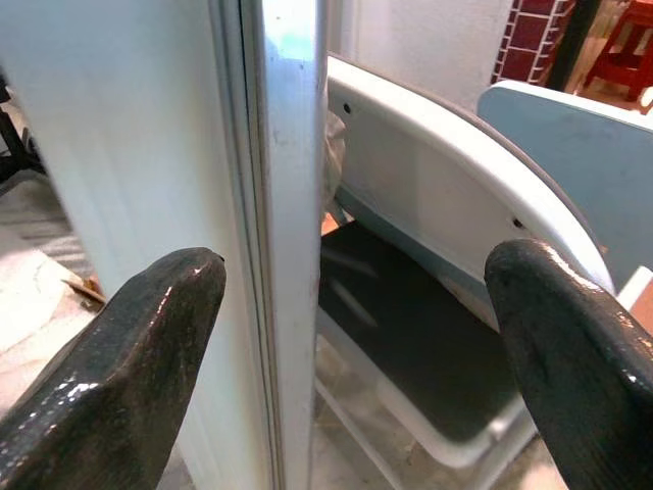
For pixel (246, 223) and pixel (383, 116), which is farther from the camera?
It would be pixel (383, 116).

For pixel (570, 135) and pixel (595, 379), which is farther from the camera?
It would be pixel (570, 135).

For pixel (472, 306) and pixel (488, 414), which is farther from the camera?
It would be pixel (472, 306).

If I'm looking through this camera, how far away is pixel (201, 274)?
3.4 inches from the camera.

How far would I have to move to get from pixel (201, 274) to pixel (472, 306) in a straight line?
roughly 20.3 inches

